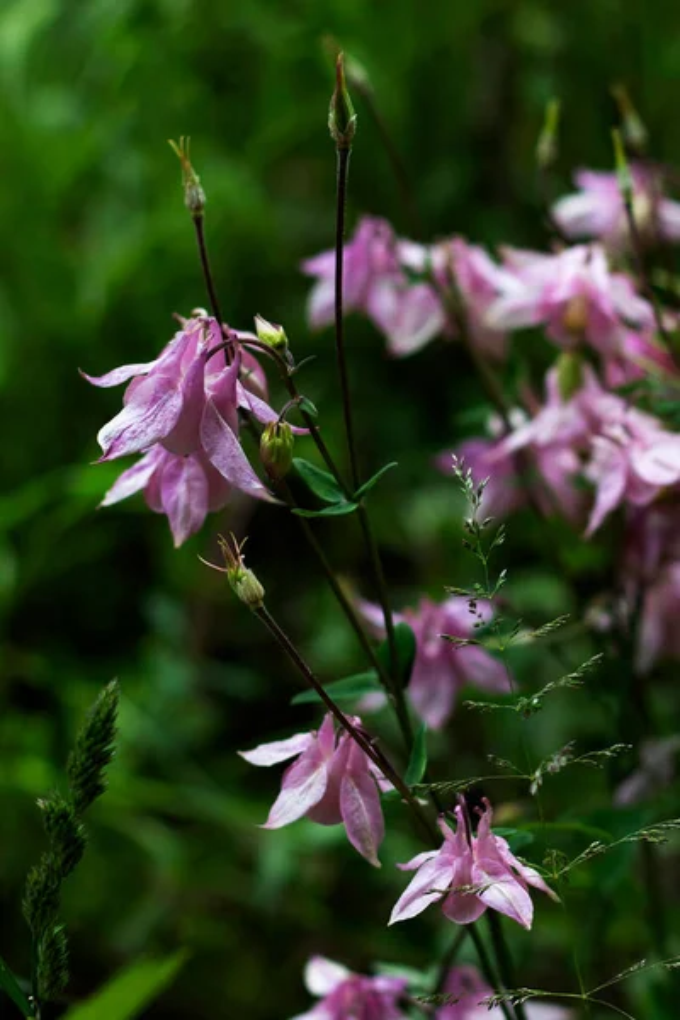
Distance of the spot at pixel column 568, row 493 from the lens? Answer: 794 mm
Determine whether the dark green stem at column 345, row 721 is located at a distance greater than 900 mm from the camera. Answer yes or no. Answer: no
Can you tell how far the small green leaflet at column 342, row 689 is from the camera? Answer: 628 mm
Who's closer to the camera, the spot at pixel column 395, row 252 or the pink columbine flower at column 470, row 876? Answer: the pink columbine flower at column 470, row 876
Between the spot at pixel column 573, row 498 and the pink blossom cluster at column 187, row 424, what's closest to the camera? Answer: the pink blossom cluster at column 187, row 424
Tell me how far into the scene the slender stem at column 339, row 308 sits, measured from the camera. Answer: 570 mm
